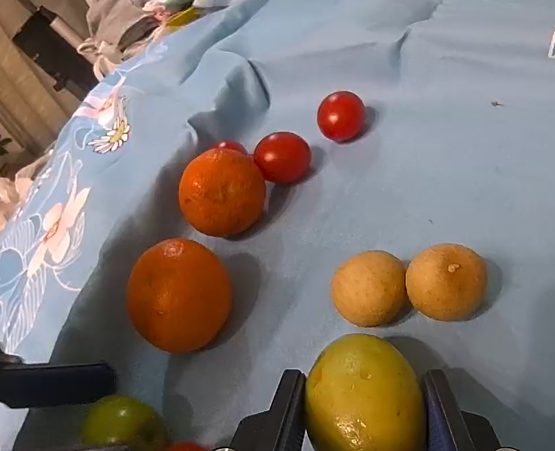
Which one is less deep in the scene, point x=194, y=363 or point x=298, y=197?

point x=194, y=363

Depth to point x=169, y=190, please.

About 22.0 cm from the camera.

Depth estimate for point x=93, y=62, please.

Roughly 69.4 cm from the viewpoint.

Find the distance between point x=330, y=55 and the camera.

The depth is 23.4 cm.

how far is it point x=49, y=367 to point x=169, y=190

Roughly 11.1 cm in a straight line.

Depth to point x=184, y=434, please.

Maybe 14.5 cm.

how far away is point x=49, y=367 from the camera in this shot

14.9 cm from the camera.

